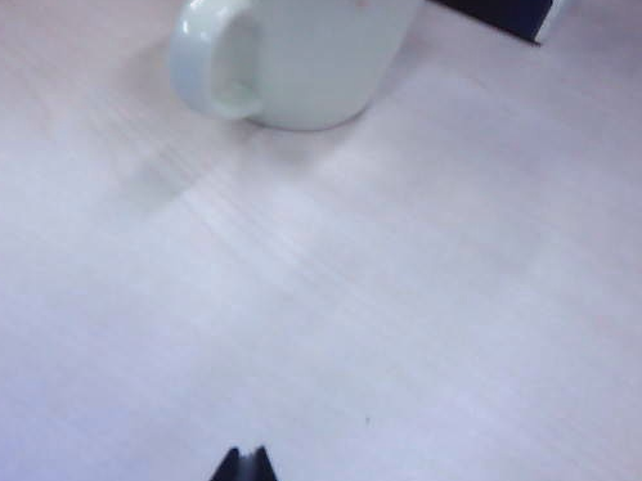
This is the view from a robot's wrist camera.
### Depth check: is pixel <418, 80> in front of pixel <390, 290> from the camera's point of view?
no

### More than 0.41m between the camera and the white mug at <293, 32>?
no

### Pixel <67, 126> further away than pixel <484, 380>?
yes

### distance from camera to pixel <566, 31>?
approx. 0.351m

### what's the real distance the white mug at <293, 32> to pixel <418, 80>
approx. 0.107m

### Does the gap between the lens and pixel <504, 39> exceed 0.5m?
no

### Could you estimate how far pixel <546, 8> is from the camera?
approx. 0.321m

